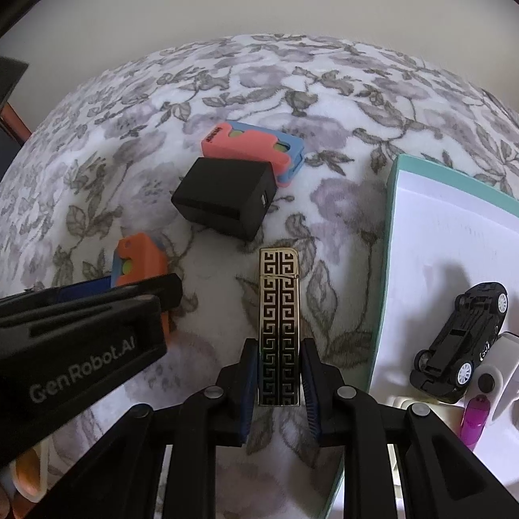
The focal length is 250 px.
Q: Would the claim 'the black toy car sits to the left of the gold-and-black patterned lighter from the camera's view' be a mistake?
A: yes
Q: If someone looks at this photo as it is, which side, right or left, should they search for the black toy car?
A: right
